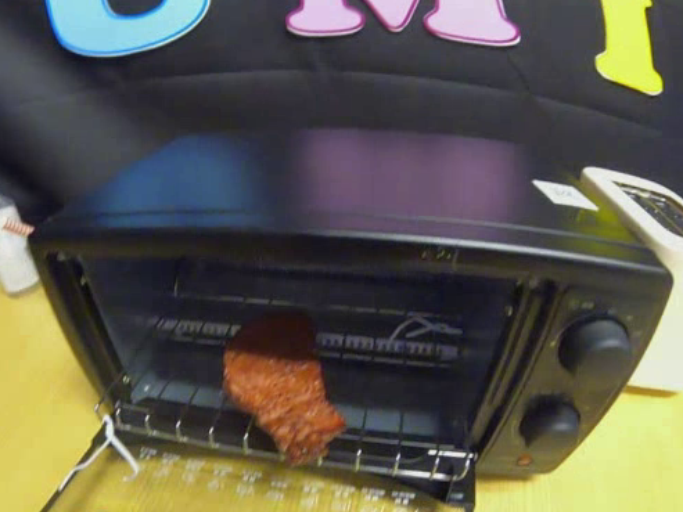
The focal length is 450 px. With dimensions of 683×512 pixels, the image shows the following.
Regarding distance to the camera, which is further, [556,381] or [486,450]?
[486,450]

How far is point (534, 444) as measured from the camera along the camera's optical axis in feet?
0.722

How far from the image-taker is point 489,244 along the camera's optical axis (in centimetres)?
18.6

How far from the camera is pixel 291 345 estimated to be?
27.1 centimetres

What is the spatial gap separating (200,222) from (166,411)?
0.157 metres

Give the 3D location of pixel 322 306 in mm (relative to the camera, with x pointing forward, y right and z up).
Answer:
(345, -15, -44)

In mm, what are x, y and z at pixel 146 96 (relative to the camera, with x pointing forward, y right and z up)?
(651, -291, 315)

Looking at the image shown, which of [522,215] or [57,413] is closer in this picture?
[522,215]

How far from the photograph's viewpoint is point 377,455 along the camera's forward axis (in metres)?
0.245

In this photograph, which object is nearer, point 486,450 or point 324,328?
point 486,450

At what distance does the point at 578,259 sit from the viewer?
18.1 cm

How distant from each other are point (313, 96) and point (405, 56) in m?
0.162

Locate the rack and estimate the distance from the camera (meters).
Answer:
(207,429), 0.251 meters

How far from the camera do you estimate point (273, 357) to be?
0.854 feet

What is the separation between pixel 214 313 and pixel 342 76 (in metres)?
0.494

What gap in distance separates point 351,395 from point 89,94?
685 mm

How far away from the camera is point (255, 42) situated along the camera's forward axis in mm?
622

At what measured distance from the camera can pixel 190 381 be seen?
0.308m

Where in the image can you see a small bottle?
(2, 237)

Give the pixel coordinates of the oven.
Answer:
(351, 299)
